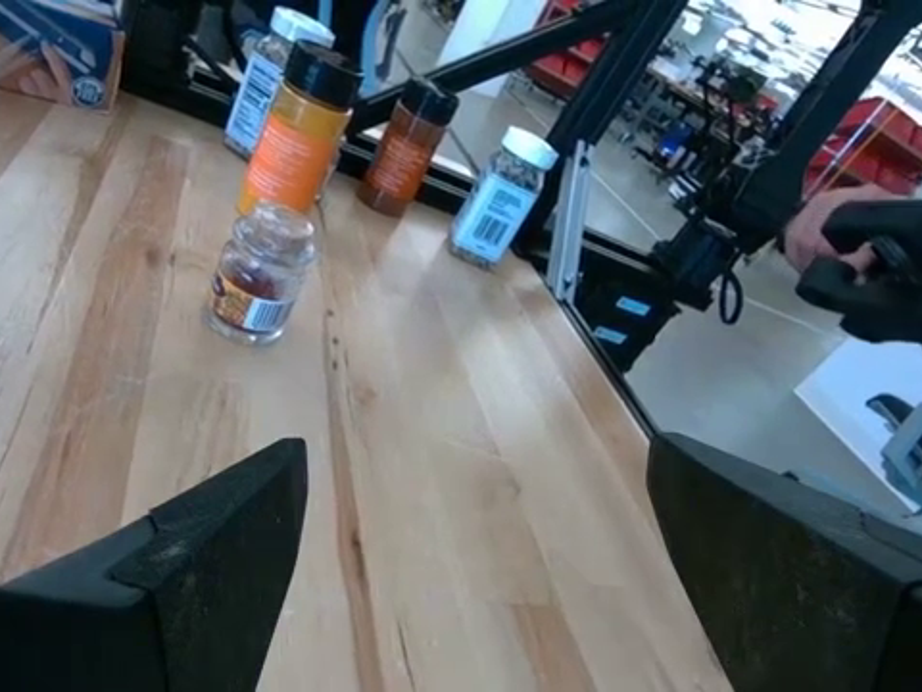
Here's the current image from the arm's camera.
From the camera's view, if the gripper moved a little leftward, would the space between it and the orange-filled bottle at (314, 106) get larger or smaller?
smaller
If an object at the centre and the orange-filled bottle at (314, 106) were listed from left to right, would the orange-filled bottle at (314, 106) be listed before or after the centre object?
before
